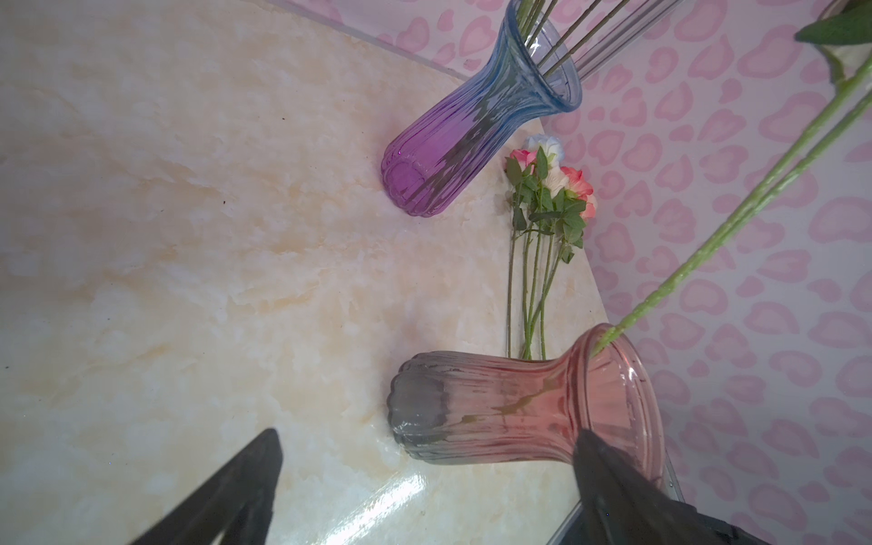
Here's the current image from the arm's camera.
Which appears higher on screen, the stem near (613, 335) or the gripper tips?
the stem near (613, 335)
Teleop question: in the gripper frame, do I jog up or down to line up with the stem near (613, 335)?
down
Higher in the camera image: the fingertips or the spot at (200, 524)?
the fingertips
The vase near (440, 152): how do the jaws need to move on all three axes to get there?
right by 2.2 centimeters, up by 4.7 centimeters, forward by 29.7 centimeters
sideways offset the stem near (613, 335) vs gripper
right by 12.1 centimeters
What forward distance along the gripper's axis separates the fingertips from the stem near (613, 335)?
about 9.2 centimeters
